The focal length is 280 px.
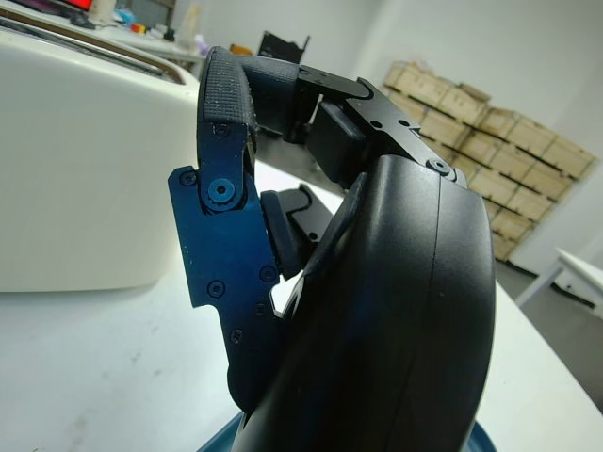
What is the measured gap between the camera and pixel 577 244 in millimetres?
2778

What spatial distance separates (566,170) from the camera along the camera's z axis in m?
2.55

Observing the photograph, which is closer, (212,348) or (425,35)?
(212,348)

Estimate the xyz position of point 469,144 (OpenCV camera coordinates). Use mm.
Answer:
(1742, -775, 2806)

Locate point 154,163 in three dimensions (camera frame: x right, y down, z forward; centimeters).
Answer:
(-9.0, -3.8, 18.3)

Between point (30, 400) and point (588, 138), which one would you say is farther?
point (588, 138)

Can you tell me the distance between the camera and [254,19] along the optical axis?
290.3cm

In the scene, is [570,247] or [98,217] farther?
[570,247]

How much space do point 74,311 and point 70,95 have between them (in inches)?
5.93

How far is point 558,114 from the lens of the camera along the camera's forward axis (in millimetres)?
2762

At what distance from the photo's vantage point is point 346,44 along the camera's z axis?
9.436 ft

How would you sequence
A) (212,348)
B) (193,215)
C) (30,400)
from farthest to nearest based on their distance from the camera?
1. (212,348)
2. (30,400)
3. (193,215)

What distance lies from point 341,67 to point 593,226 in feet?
9.64

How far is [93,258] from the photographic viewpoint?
201 mm

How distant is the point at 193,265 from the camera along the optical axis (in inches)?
2.80

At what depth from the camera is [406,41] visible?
2.77 meters

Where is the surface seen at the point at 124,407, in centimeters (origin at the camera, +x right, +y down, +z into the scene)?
(-10.3, 11.2, 17.1)

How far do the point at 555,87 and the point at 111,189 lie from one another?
3875 mm

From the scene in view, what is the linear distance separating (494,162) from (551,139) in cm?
47.9

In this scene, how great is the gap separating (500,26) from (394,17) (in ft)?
3.22

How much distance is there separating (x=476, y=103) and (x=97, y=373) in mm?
3333

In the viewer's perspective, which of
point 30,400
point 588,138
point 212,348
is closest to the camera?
point 30,400

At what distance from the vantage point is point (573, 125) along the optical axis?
2745 mm
